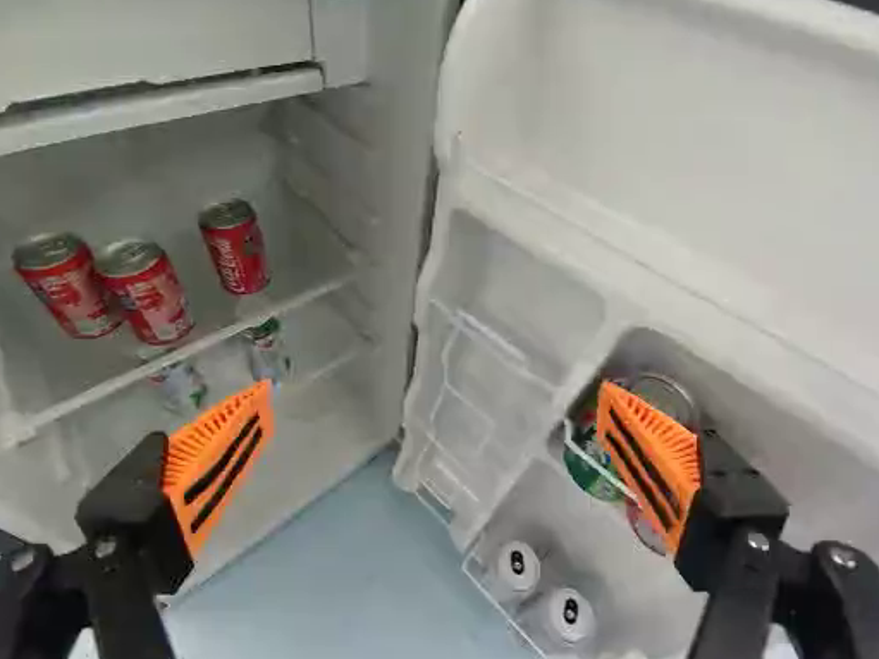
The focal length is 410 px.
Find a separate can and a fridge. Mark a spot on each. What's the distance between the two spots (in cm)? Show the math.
Separate can: pixel (52, 264), depth ~ 36.7 cm
Fridge: pixel (553, 131), depth ~ 28.3 cm
Gap in the image plane ~ 43.8 cm
Depth gap = 36.7 - 28.3 = 8.4 cm
Straight-line distance = sqrt(gap in the image plane**2 + depth gap**2) = sqrt(43.8**2 + 8.4**2) = 44.6 cm
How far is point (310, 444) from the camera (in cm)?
76.0
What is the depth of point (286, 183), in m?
0.649
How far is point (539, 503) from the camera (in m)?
0.488
